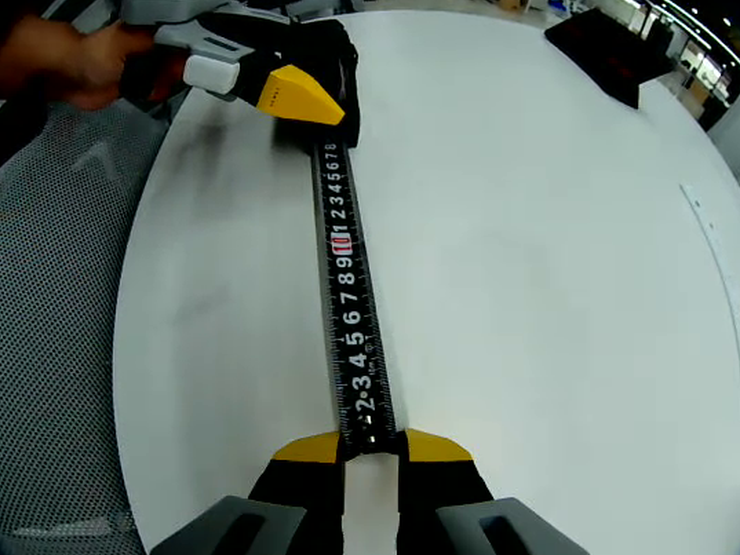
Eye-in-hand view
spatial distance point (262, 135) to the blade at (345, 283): 162 mm.
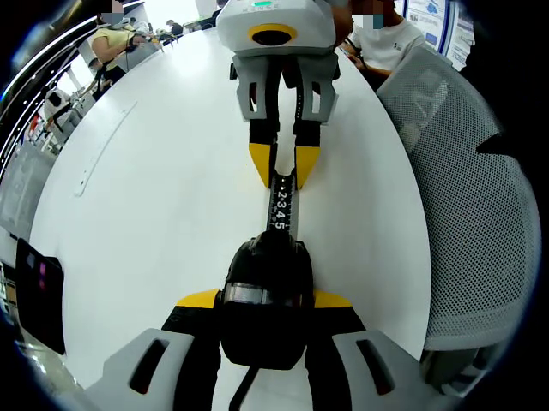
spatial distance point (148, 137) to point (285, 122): 244 mm.
